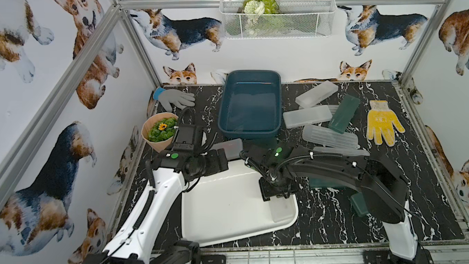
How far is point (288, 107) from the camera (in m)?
1.153
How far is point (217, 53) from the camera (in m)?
1.157
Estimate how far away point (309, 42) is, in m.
1.127
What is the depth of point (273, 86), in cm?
121.5
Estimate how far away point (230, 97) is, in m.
1.171
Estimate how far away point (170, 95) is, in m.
1.189
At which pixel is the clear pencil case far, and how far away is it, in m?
(309, 97), 1.139 m
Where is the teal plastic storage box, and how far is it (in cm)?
(250, 103), 115.9 cm
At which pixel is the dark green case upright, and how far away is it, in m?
(345, 115), 1.078 m
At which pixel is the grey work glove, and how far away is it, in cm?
(169, 97), 118.5 cm
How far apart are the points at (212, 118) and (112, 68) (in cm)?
41.2
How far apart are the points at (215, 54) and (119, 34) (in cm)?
37.4
